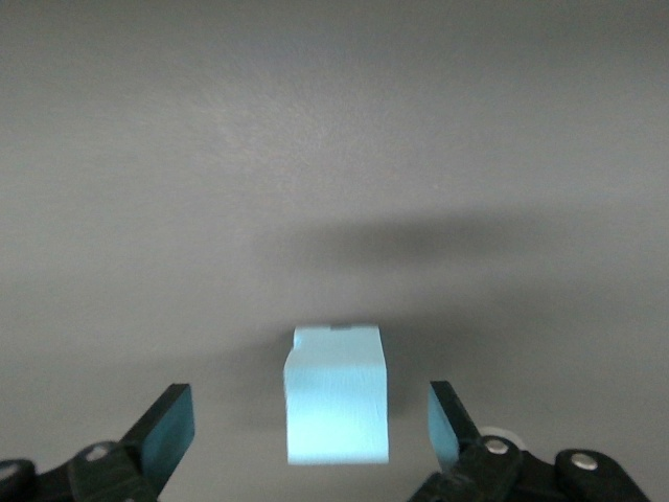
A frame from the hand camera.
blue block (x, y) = (337, 395)
